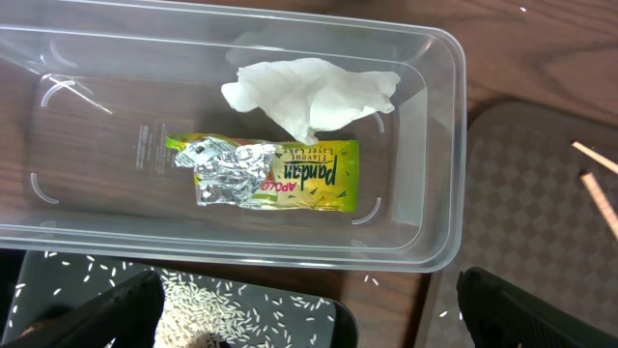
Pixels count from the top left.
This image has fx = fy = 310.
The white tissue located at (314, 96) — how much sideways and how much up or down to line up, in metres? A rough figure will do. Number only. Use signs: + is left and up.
+0.00, +0.03
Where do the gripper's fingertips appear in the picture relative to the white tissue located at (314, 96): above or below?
below
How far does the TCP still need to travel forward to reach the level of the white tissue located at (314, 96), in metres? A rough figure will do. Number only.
0.14
